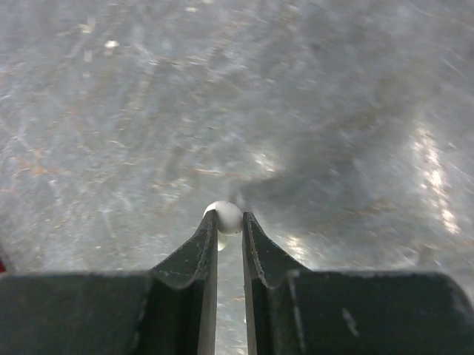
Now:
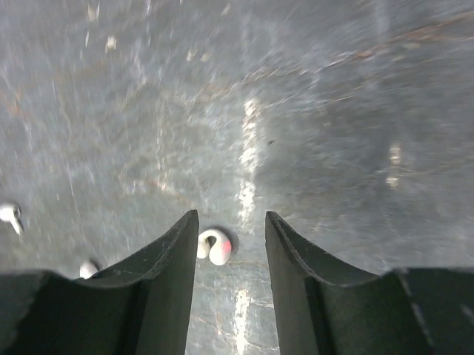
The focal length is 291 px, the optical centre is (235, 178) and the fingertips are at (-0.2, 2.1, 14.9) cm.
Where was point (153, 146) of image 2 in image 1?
[183, 129]
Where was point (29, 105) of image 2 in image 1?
[50, 156]
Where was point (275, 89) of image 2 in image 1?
out of view
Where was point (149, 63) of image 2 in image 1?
[154, 41]
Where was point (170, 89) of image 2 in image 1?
[182, 54]
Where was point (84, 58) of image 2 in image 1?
[89, 76]
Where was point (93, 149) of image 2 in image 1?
[121, 169]
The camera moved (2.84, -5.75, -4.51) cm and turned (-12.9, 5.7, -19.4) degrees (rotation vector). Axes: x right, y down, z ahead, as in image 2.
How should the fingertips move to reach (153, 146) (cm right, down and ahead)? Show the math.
In image 1: (183, 129)
Lens distortion: small
With the camera's turn undone = (183, 129) rotated by (12.9, -5.7, 19.4) degrees = (181, 35)
Disparity in y = 35 - 146 = -111 px
Pixels from centre = 35 - 178 = -143 px
Depth = (focal length * move down - pixels from centre * move ahead) / disparity = (291 * (-5.75) - (-143) * (-4.51)) / (-111) = (-1673.25 - 644.93) / (-111) = -2318.18 / (-111) = 20.9 cm
Right of the camera = (x - centre x) * depth / focal length = (153 - 235) * 20.9 / 291 = -5.9 cm
Down from the camera = (y - centre y) * depth / focal length = (146 - 178) * 20.9 / 291 = -2.3 cm
Offset = (right, down, depth) - fingertips = (-5.9, -2.3, 20.9) - (-0.2, 2.1, 14.9) = (-5.7, -4.4, 6.0) cm
Would closing now pinch that exact spot? no
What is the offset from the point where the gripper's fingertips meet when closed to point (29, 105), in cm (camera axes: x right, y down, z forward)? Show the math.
In image 1: (50, 156)
Lens distortion: small
With the camera's turn undone = (50, 156) rotated by (12.9, -5.7, 19.4) degrees = (24, 8)
Disparity in y = 8 - 105 = -97 px
Pixels from centre = 8 - 178 = -170 px
Depth = (focal length * move down - pixels from centre * move ahead) / disparity = (291 * (-5.75) - (-170) * (-4.51)) / (-97) = (-1673.25 - 766.7) / (-97) = -2439.95 / (-97) = 25.2 cm
Right of the camera ≈ -18.1 cm
Down from the camera ≈ -6.4 cm
Offset = (right, down, depth) - fingertips = (-18.1, -6.4, 25.2) - (-0.2, 2.1, 14.9) = (-17.9, -8.5, 10.3) cm
Would closing now pinch that exact spot? no
